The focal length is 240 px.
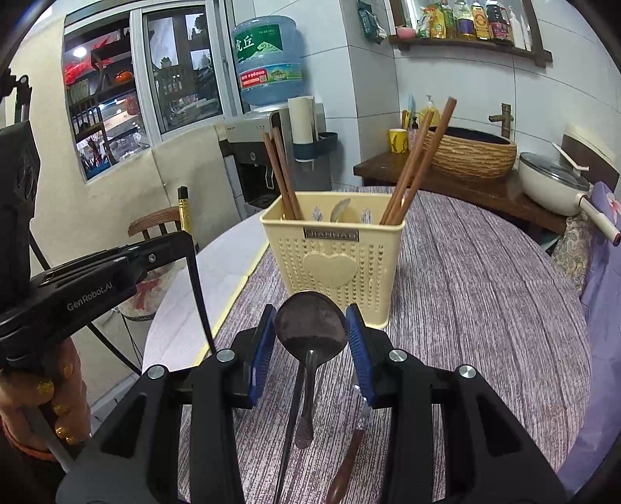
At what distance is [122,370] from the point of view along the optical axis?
0.69m

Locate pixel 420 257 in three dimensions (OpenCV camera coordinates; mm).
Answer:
(187, 11, 383)

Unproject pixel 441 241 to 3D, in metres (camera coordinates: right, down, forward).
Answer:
(0.250, -0.018, 0.410)

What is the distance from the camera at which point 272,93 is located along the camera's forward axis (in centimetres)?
74.0

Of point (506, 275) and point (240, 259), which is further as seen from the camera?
point (240, 259)

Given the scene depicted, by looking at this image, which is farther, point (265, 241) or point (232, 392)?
point (265, 241)

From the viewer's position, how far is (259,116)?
0.72 metres

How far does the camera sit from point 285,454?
170mm

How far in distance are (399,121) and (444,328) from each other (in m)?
1.06

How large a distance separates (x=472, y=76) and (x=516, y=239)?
0.81m

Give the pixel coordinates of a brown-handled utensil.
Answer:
(349, 457)

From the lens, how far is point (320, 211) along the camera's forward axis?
283 millimetres

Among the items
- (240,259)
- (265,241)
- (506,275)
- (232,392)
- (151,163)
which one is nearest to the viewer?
(232,392)

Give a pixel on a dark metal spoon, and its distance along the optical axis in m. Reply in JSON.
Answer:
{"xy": [310, 330], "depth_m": 0.113}

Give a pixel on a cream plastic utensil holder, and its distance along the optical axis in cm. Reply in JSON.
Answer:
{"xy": [333, 252], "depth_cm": 23.1}

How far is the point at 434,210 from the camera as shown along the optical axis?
0.50 metres

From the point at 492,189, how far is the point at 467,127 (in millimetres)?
453

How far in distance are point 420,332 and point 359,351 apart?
0.734 feet

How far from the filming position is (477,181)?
0.62 metres

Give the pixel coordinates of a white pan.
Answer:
[550, 186]

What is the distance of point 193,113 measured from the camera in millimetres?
834
